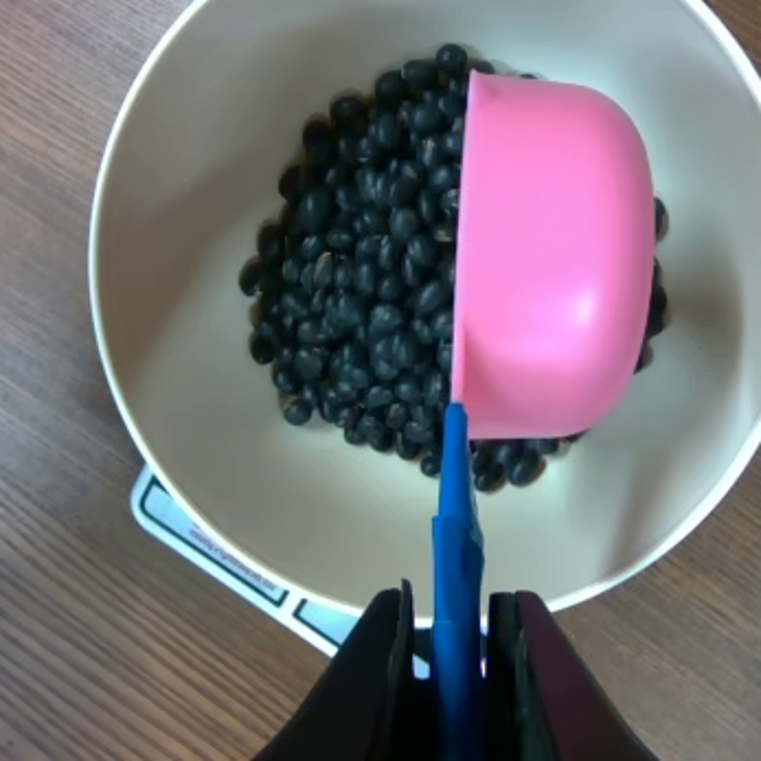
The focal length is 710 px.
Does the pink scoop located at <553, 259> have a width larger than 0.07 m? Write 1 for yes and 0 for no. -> 0
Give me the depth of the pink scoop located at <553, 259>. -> 0.142 m
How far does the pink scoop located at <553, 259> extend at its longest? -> 0.076 m
